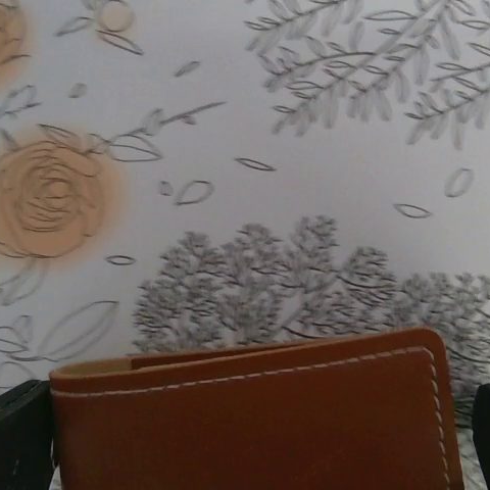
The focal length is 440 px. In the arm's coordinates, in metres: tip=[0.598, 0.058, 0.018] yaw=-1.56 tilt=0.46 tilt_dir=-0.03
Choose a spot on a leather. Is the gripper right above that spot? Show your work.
Leather: pixel (310, 413)
Where the gripper would land: (268, 403)
Error right in the image ≈ 0.007 m
Error up in the image ≈ 0.003 m
Image right, in the arm's axes = (cos(yaw), sin(yaw)) = (cos(-1.56), sin(-1.56)) = (0.011, -1.000)
Image up, in the arm's axes = (-sin(yaw), cos(yaw)) = (1.000, 0.011)
Move = error right · image right + error up · image up = 0.007 · (0.011, -1.000) + 0.003 · (1.000, 0.011) = (0.003, -0.007) m
Target = tip + move = (0.598, 0.058) + (0.003, -0.007) = (0.601, 0.051) m
Distance to move = √(0.003² + (-0.007)²) = 0.008 m
Lined up (within 0.02 m)? 0.008 < 0.02, so yes
